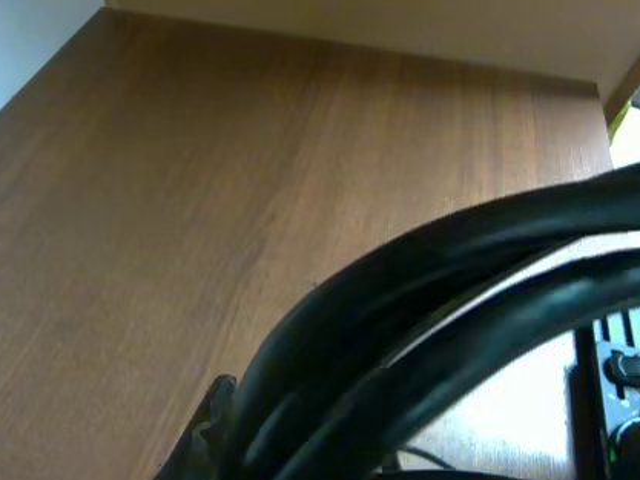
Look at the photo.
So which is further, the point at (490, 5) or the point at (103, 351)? the point at (490, 5)
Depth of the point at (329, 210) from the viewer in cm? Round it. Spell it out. fifty-eight centimetres
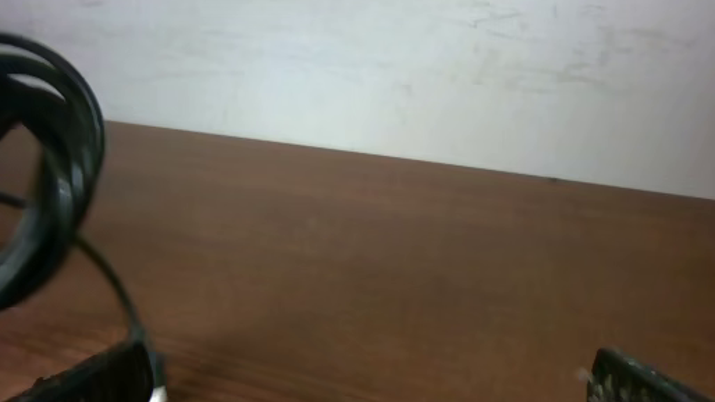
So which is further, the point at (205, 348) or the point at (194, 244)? the point at (194, 244)
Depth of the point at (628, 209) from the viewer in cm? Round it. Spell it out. fifty-two centimetres
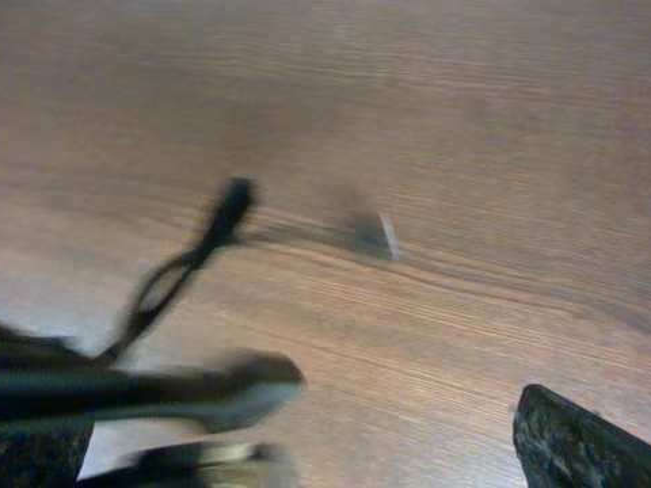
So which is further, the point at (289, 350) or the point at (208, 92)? the point at (208, 92)
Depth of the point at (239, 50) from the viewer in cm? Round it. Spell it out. forty-four centimetres
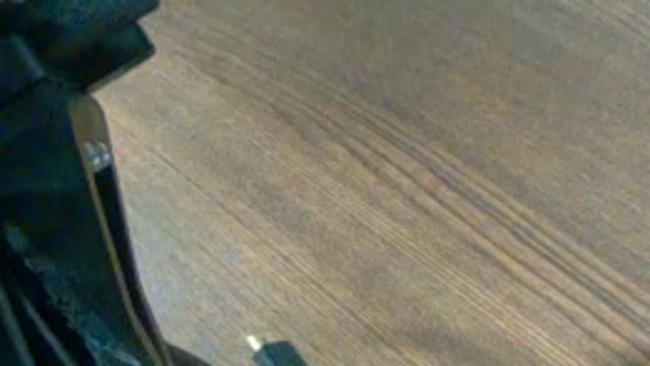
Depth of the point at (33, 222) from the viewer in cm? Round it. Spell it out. fourteen centimetres
